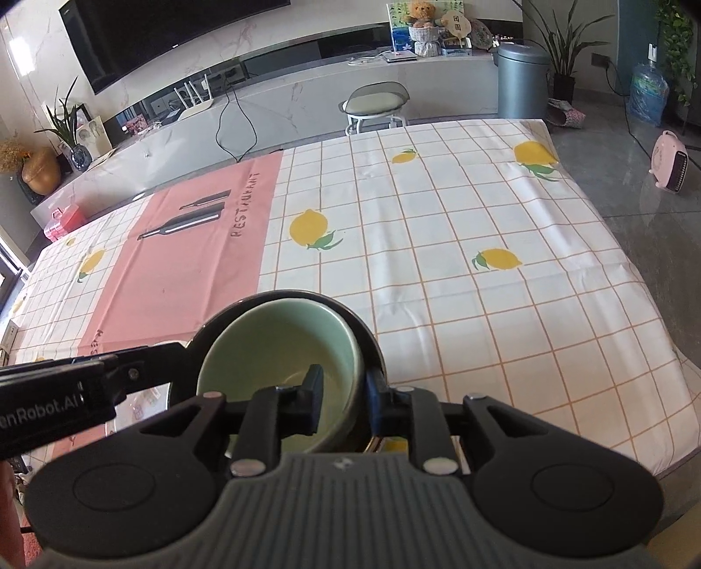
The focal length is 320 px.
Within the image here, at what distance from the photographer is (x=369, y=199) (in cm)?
37.2

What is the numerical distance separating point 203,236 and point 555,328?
1.346 feet

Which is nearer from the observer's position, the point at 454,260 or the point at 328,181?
the point at 454,260

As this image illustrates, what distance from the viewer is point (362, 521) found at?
0.042 metres

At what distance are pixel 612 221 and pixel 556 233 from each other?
32.34 inches

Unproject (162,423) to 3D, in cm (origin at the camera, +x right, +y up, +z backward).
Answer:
(-4.6, -3.3, -7.0)

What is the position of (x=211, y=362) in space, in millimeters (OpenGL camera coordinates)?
(-71, -36, -164)

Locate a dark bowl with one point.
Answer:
(370, 346)

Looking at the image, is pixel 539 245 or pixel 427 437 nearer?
pixel 427 437

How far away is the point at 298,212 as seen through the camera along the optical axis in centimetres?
38.6

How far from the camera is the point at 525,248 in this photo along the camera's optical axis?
0.283 m

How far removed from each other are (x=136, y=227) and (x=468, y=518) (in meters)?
0.594

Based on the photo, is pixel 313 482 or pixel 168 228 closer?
pixel 313 482

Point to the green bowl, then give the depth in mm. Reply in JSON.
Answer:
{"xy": [281, 350], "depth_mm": 175}

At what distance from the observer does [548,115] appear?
3.761ft

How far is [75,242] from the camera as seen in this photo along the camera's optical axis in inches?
20.99

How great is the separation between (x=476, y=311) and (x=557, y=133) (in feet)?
4.726

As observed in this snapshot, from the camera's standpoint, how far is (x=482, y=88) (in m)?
1.206

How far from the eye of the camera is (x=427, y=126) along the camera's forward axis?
476mm
